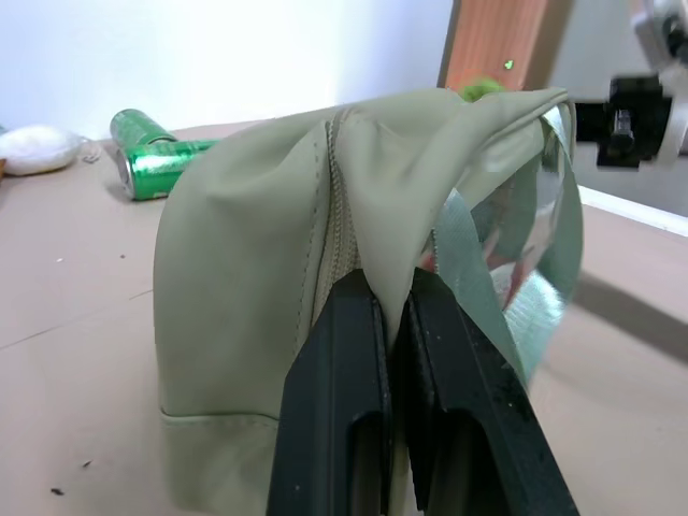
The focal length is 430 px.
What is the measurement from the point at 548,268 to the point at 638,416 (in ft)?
0.403

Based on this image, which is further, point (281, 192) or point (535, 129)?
point (535, 129)

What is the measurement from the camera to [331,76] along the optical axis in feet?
2.932

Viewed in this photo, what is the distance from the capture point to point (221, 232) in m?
0.113

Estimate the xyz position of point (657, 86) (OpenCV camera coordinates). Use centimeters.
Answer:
(20.0, -11.0, 26.8)

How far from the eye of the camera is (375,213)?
0.084m

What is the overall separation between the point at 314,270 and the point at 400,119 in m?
0.044

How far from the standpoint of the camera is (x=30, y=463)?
18.7 centimetres

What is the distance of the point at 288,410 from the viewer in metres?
0.061

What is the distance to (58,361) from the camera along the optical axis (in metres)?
0.240

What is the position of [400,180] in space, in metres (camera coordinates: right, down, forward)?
(0.012, -0.017, 0.091)

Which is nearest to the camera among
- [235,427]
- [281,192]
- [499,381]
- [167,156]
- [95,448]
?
[499,381]

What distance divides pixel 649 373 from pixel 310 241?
0.289 m

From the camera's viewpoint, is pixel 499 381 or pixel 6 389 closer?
pixel 499 381

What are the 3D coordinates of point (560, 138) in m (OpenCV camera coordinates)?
(0.076, -0.042, 0.148)

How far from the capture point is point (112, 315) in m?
0.279

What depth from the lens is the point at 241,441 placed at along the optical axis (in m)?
0.126

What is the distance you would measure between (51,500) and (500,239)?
0.215 metres

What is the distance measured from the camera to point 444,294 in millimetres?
75

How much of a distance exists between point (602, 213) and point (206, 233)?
0.601 metres

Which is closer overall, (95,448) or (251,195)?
(251,195)

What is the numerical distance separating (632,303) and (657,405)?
0.127 metres

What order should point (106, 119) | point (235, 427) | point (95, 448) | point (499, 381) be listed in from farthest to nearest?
point (106, 119)
point (95, 448)
point (235, 427)
point (499, 381)
